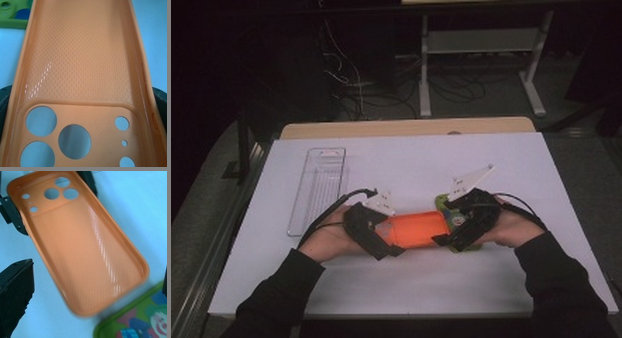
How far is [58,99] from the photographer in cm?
9.0

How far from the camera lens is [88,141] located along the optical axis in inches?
5.76

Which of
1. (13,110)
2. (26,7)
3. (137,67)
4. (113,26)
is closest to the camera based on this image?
(13,110)

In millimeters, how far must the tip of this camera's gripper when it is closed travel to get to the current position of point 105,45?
46

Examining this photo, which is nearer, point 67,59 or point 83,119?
point 83,119

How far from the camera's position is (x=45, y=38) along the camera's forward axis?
124 millimetres

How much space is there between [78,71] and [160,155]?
6.4 cm

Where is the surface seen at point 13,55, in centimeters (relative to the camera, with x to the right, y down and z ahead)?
(-8.3, -3.3, 17.0)

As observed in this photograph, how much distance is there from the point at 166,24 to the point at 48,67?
203 mm

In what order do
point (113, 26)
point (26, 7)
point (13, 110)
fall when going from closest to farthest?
point (13, 110)
point (113, 26)
point (26, 7)

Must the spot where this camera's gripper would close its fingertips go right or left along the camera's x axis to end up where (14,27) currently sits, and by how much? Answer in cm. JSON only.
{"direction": "left", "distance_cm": 8.2}

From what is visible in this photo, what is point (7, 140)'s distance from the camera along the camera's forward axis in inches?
2.71

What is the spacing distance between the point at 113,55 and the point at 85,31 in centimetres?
3.6

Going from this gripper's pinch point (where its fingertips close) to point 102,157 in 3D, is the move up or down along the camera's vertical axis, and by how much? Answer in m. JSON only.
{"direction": "down", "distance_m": 0.030}

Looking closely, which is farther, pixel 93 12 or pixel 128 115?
pixel 93 12

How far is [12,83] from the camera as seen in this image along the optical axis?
156 millimetres

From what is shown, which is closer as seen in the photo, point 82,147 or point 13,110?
point 13,110

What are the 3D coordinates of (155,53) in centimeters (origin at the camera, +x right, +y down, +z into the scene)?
(9.1, -3.9, 20.5)

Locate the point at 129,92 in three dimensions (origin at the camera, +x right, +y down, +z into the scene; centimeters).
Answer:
(2.9, 0.5, 9.9)

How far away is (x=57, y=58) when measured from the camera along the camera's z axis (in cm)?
10.8

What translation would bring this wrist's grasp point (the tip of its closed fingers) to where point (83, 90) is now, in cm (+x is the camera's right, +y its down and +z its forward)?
(0.5, -0.3, -1.9)

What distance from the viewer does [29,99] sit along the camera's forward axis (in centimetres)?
8.8

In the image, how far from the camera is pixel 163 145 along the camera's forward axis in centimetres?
7.5

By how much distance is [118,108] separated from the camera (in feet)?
0.298

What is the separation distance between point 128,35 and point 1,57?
13.8 cm
